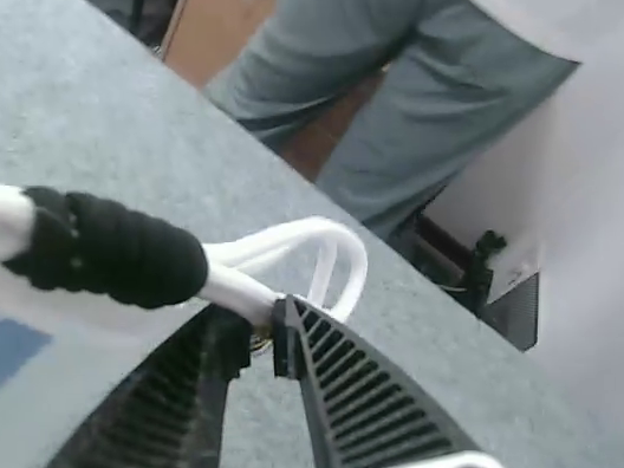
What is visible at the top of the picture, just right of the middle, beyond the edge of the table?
A person's legs in grey-green trousers
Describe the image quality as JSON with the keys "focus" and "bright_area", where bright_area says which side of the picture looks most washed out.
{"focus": "soft and slightly blurry", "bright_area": "right"}
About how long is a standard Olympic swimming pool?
An Olympic swimming pool is 50 metres long.
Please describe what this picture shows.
A ridged black gripper holds a white cord-like object with a black wrapped section over a grey surface, while a person in grey-green trousers is on the far side.
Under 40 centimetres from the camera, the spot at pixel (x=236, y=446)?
Yes.
